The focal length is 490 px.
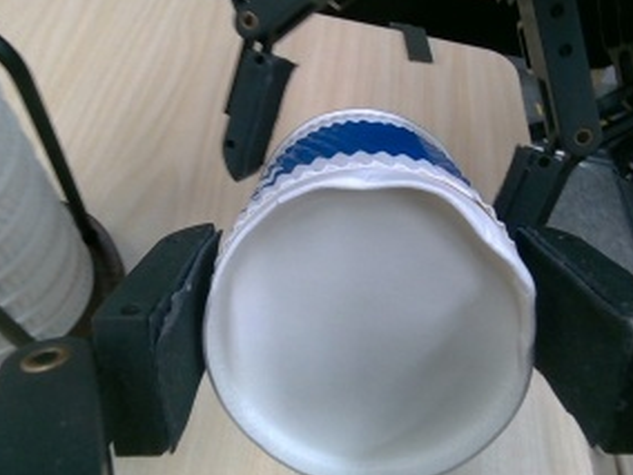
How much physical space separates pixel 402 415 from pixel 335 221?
0.122ft

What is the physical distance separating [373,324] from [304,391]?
1.7 cm

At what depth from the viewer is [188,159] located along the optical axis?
0.970 feet

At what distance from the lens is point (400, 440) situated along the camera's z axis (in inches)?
3.43

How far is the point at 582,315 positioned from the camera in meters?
0.07

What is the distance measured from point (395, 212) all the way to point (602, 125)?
88mm

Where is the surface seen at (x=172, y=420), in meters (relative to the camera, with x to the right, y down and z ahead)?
(-0.022, 0.028, 0.075)

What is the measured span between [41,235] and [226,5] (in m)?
0.28

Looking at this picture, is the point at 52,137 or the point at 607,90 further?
the point at 52,137

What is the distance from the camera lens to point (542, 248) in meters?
0.09

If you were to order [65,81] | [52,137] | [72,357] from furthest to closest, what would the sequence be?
[65,81]
[52,137]
[72,357]

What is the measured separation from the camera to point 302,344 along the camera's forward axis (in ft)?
0.28

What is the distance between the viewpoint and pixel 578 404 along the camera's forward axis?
0.254ft

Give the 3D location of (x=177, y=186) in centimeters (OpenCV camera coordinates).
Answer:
(-8.2, -3.0, 28.4)

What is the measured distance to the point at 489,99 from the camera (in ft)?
1.22

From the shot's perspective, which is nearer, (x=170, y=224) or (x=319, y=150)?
(x=319, y=150)

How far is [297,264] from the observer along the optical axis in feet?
0.26

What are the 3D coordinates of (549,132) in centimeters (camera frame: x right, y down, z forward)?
(6.6, -3.0, 13.5)

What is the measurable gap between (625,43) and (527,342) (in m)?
0.09

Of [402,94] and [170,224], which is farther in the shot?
[402,94]

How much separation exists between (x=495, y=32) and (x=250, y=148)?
1.39 meters

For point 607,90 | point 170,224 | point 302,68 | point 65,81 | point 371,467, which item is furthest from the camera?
point 302,68

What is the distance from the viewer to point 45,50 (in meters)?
0.33
